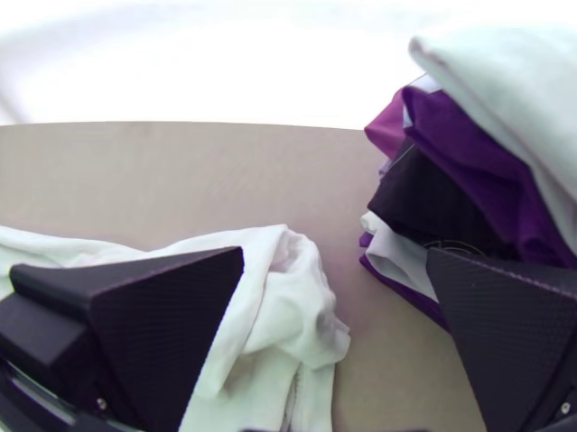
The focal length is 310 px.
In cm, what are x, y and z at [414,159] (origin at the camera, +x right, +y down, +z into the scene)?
(6.6, -3.0, 15.3)

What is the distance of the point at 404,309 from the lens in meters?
0.24

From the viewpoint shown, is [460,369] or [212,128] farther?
[212,128]

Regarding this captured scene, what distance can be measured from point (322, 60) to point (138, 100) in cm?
24.1

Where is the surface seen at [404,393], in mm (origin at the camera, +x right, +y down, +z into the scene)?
(87, 149, 210)

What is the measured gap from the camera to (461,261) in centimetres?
7.8

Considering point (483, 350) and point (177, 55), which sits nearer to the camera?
point (483, 350)

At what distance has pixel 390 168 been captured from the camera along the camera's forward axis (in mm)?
166

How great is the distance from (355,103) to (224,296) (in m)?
0.29

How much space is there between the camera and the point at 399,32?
0.839ft

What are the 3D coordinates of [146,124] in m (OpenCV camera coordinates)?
(-0.171, -0.100, 0.328)

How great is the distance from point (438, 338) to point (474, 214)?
0.457 ft

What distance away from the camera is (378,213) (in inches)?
6.61

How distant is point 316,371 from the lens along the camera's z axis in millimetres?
224

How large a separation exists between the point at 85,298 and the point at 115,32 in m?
0.38

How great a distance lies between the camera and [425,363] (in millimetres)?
219

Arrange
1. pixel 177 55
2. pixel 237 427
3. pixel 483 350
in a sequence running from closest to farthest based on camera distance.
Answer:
1. pixel 483 350
2. pixel 237 427
3. pixel 177 55

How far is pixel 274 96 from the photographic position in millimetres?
339

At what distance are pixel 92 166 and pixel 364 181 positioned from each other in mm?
306

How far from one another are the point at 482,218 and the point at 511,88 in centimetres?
8.1

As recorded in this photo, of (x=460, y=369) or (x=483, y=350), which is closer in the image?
(x=483, y=350)

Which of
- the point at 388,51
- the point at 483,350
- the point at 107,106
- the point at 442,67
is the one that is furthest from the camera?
the point at 107,106

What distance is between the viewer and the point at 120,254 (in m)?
0.23
